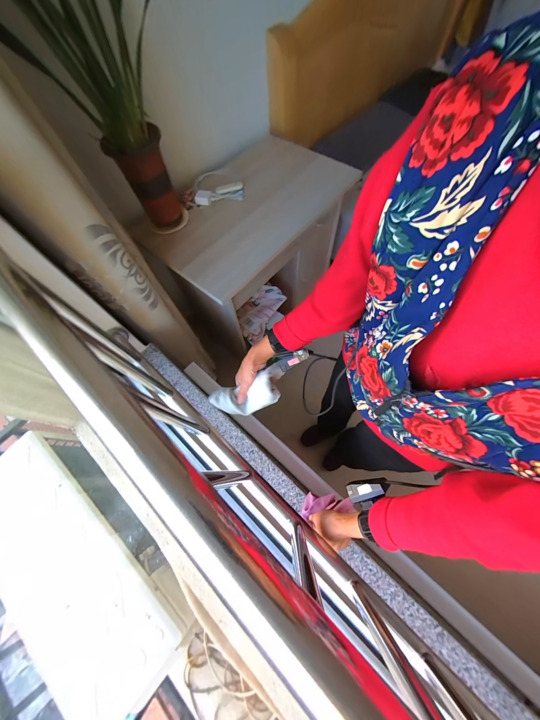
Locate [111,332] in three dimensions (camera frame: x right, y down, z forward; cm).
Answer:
(-41.1, -6.9, 64.4)

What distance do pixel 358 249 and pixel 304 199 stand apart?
0.956 meters

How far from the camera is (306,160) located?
3.601 ft

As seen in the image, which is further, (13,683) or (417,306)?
(13,683)

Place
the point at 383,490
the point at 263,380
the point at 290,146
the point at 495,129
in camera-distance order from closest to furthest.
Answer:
the point at 495,129 < the point at 383,490 < the point at 263,380 < the point at 290,146

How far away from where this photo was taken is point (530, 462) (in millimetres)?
197

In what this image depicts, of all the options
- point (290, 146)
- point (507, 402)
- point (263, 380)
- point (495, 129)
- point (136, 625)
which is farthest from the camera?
point (290, 146)

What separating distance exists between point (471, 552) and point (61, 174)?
0.862 meters

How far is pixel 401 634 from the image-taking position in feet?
1.287

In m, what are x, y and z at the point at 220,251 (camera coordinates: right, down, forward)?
(-0.176, -0.385, 0.886)

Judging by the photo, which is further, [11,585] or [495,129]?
[11,585]

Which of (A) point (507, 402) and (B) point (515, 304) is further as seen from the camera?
(A) point (507, 402)

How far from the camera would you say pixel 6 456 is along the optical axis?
2.719ft

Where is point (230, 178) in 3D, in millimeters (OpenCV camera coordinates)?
(-165, -742, 1030)

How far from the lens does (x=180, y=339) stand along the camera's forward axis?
1006 mm

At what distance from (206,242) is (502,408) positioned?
0.942 meters

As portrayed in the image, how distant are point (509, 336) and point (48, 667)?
1.175 metres

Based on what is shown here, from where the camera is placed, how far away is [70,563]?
27.80 inches

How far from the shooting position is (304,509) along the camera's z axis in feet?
1.845

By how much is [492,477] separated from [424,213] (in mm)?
292

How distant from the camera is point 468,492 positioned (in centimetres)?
27.4

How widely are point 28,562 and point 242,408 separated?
0.807 m

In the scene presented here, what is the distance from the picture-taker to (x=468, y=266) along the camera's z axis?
0.178m
